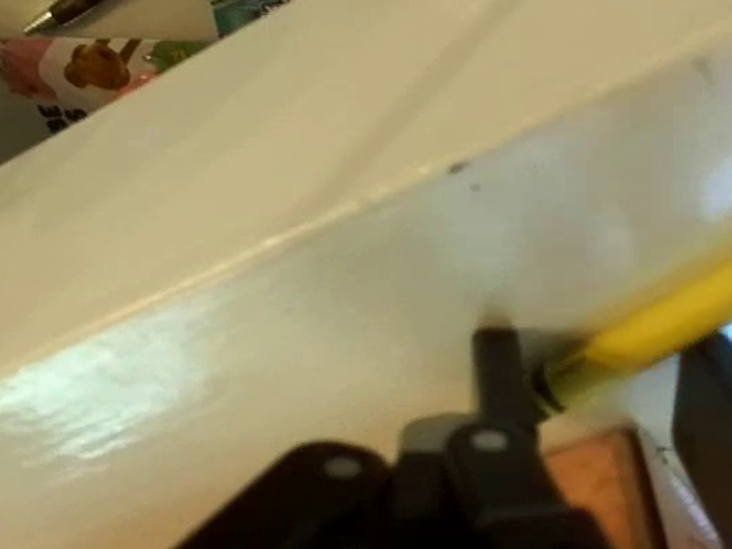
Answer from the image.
the point at (578, 241) depth (from camera) - 0.149 m
the point at (331, 67) depth from viewpoint - 0.167 m
the point at (124, 49) distance from the point at (697, 290) - 0.465 m
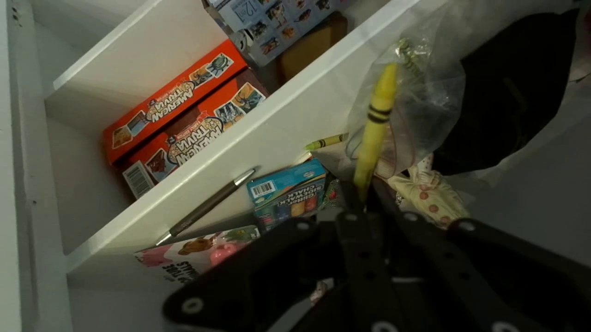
the yellow crayon at (378, 110) depth (from camera) - 0.132 m
the chalk box at (288, 189) depth from viewpoint - 0.370 m
the yellow-green crayon at (326, 142) distance from the chalk box at (288, 189) - 0.069 m
